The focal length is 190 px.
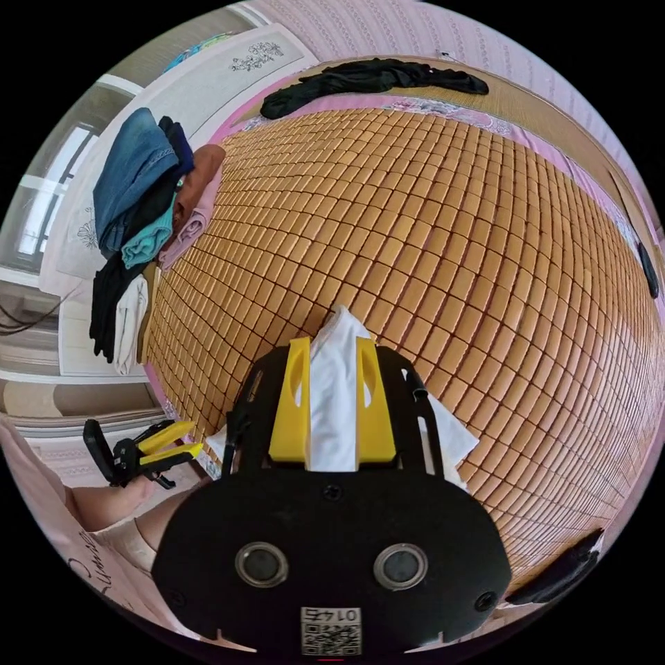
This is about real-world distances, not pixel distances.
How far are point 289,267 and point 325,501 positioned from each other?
0.849 feet

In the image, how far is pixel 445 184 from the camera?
0.608 ft

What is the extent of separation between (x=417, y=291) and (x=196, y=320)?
1.230 feet

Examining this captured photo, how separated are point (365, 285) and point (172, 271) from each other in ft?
1.568

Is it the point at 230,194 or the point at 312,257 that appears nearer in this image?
the point at 312,257

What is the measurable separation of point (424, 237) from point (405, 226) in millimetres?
27

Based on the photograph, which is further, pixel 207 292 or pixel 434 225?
pixel 207 292

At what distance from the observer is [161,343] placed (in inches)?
15.06

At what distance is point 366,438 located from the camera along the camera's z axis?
0.207 ft

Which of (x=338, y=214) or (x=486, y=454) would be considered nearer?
(x=486, y=454)

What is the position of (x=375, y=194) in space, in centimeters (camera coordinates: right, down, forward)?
(6.1, -19.7, 21.7)

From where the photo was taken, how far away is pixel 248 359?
0.875ft

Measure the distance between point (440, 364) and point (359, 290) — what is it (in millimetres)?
121

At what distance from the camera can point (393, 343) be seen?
0.666 feet

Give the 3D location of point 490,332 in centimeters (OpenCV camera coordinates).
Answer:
(16.9, -0.8, 16.6)

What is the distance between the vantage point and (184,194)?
9.66 inches

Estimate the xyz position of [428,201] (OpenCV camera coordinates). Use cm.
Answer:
(12.5, -17.7, 19.4)

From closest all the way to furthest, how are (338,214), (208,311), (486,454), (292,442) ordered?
(292,442)
(486,454)
(338,214)
(208,311)

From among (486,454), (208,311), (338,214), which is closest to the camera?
(486,454)

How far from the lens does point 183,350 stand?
1.103ft

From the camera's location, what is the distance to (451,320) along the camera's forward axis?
0.596 feet

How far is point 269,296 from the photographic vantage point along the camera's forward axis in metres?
0.262

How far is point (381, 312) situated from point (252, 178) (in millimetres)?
391
